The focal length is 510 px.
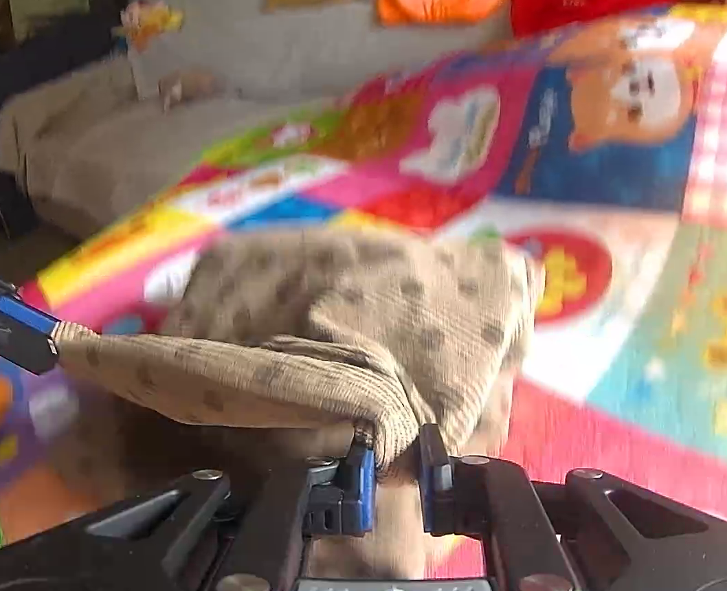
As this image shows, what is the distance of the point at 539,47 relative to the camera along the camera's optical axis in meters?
0.539

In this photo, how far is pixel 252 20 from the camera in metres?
1.503

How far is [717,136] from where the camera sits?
33.7 centimetres

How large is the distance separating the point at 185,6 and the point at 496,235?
200.6 centimetres

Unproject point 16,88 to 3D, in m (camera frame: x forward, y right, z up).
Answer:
(1.725, -1.513, 0.904)

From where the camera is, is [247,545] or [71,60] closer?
[247,545]

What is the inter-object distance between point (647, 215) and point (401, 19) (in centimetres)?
98.9

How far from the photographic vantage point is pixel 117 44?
6.404ft

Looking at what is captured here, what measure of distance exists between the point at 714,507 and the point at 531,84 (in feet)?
1.543

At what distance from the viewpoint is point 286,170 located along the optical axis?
622 mm

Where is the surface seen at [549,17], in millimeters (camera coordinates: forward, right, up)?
(843, 349, 542)

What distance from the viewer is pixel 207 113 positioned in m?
1.352

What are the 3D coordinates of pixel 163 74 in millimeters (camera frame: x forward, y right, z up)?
(1821, -808, 887)

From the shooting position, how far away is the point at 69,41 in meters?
1.853

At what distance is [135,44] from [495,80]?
1.934m

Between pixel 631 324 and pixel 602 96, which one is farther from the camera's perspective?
pixel 602 96

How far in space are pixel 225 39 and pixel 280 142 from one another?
105.5 centimetres

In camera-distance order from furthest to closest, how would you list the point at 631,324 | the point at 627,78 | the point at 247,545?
1. the point at 627,78
2. the point at 631,324
3. the point at 247,545

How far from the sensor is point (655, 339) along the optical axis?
290 mm

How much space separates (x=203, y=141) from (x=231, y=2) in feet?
3.032

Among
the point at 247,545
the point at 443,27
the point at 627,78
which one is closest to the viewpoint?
the point at 247,545

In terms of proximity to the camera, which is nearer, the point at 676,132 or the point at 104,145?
the point at 676,132

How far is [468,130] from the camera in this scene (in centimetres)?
57.1
